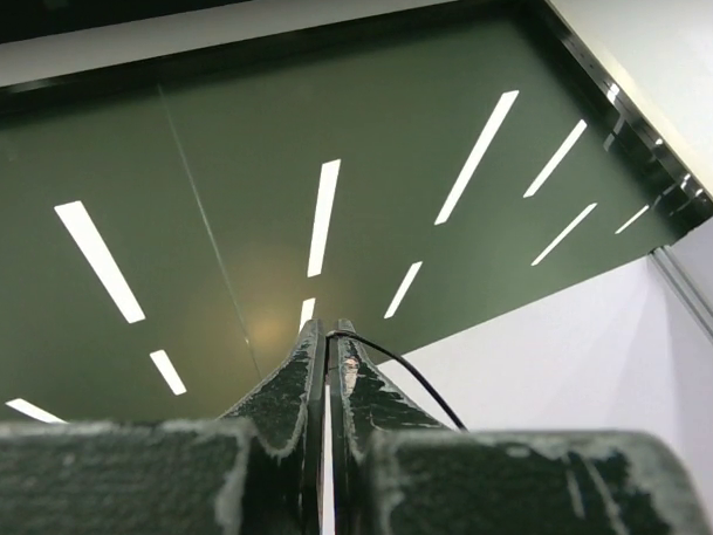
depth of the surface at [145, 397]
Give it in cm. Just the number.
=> 100.6
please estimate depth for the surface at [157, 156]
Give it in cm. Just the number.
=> 115.7
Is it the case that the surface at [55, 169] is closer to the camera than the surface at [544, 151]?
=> Yep.
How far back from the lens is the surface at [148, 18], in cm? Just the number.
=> 123.2
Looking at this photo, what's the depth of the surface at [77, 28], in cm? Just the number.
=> 117.6
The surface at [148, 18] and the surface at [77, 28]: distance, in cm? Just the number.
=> 16.7
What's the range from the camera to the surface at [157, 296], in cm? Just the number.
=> 104.9
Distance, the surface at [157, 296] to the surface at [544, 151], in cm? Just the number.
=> 104.6
